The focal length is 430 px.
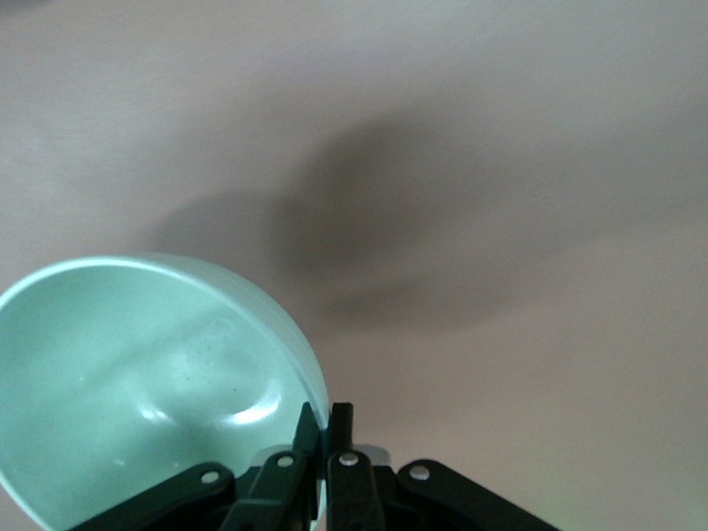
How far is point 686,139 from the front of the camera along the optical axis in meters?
0.202

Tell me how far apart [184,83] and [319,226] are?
0.100 metres

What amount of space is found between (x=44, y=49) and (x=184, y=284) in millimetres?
152

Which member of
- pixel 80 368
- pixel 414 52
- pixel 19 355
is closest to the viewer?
pixel 19 355

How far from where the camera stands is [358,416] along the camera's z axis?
12.50 inches

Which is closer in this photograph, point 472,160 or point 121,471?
point 121,471

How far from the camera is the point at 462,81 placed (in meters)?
0.201

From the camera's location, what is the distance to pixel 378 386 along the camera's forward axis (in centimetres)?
30.1

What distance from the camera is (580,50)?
18.9cm

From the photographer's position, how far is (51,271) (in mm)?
134

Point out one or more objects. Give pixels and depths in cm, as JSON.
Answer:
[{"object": "bowl", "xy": [144, 375], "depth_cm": 18.9}]

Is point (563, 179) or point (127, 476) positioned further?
point (563, 179)

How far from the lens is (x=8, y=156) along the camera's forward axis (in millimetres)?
244

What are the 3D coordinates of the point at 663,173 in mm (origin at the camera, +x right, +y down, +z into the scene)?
(152, -47, 211)

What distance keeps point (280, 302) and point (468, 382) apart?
138 millimetres

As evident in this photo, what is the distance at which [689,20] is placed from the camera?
0.180 m

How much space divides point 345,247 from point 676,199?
0.572ft

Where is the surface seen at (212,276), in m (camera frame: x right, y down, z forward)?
(-0.048, 0.003, 0.144)
